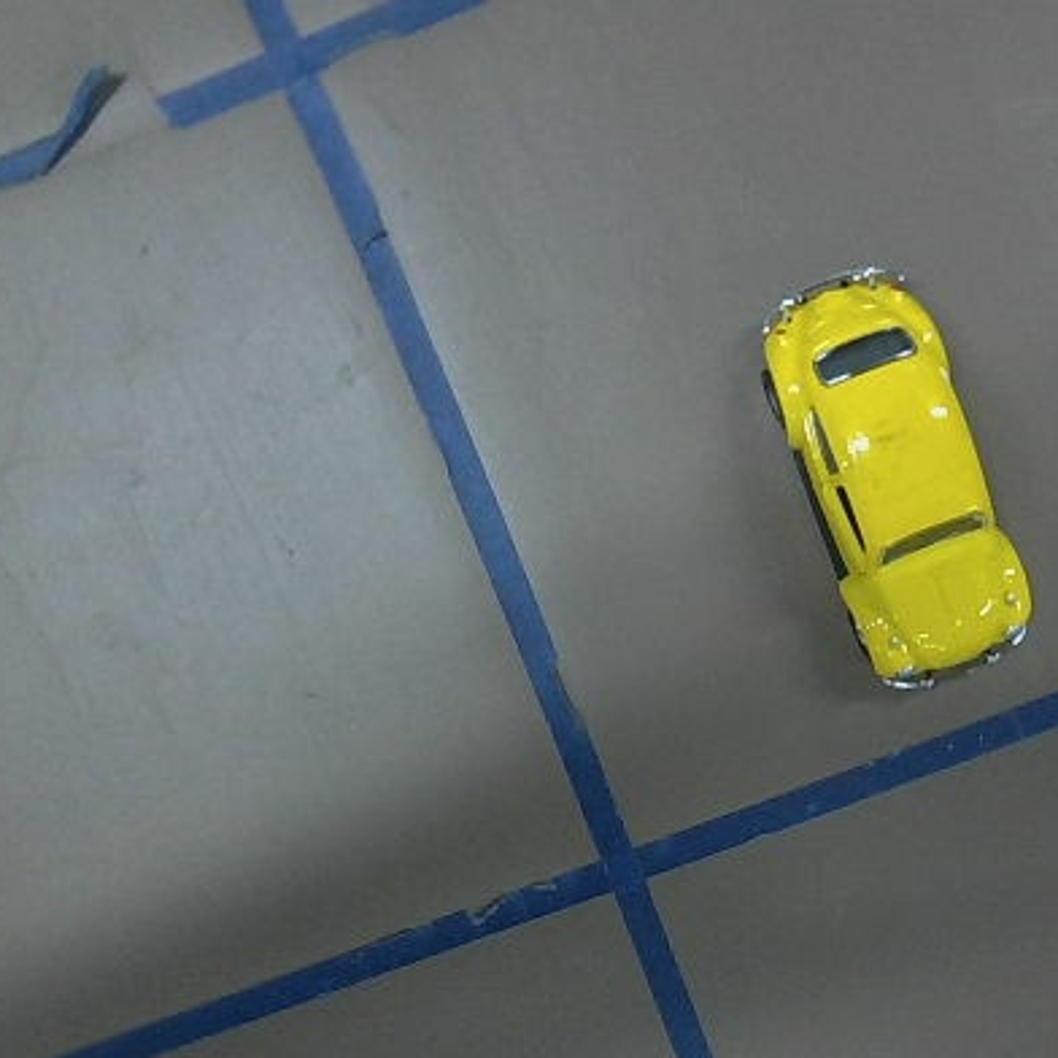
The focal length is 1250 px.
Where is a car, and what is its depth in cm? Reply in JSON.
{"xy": [854, 357], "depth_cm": 32.2}
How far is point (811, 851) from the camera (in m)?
0.363
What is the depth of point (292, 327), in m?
0.342
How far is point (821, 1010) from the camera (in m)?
0.369
